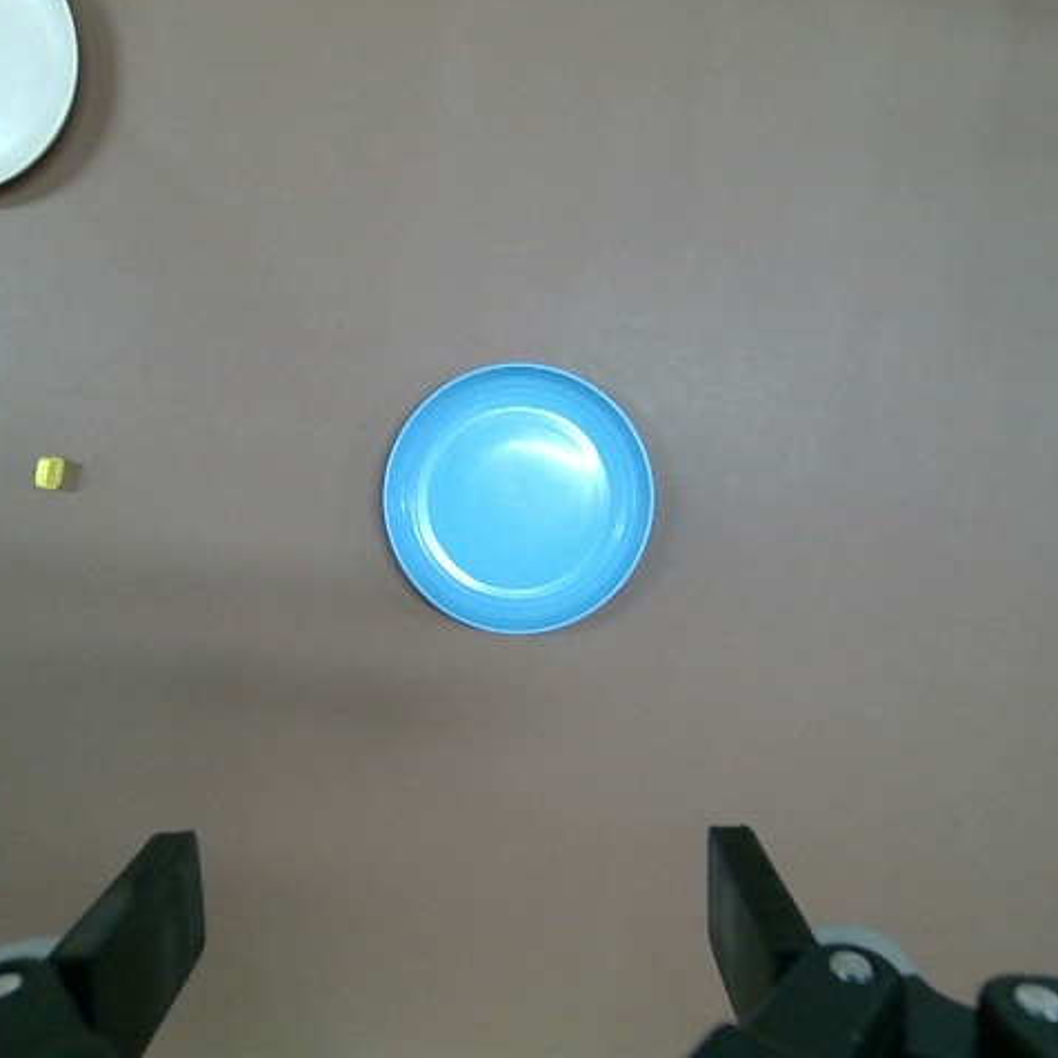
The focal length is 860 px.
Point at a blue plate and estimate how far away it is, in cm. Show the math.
Position in the image: (516, 474)
Endpoints: (385, 498), (652, 498)
Size in the image = 652 - 385 = 267 px
Actual size ≈ 19.5 cm
Depth = focal length * actual size / size in the image = 860 * 19.5 / 267 = 62.8 cm
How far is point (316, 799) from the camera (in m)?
0.667
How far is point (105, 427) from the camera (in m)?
0.646
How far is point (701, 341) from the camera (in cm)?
64.1
